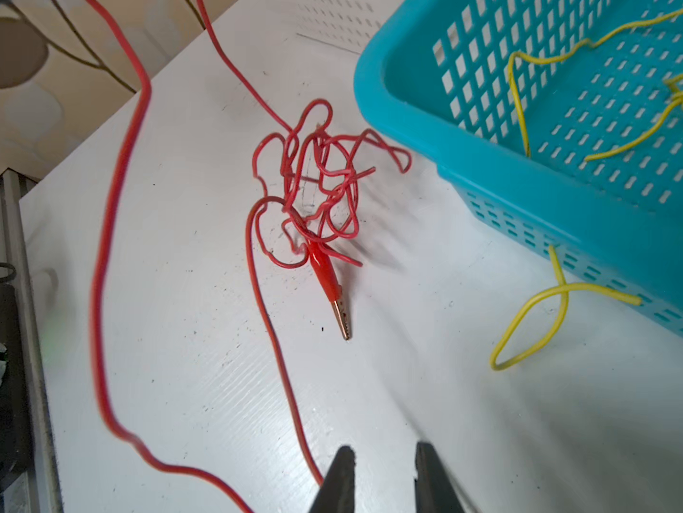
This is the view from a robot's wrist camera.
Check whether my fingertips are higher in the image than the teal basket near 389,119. no
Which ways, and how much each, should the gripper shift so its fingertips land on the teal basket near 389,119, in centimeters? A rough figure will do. 0 right, 8 up and 7 forward
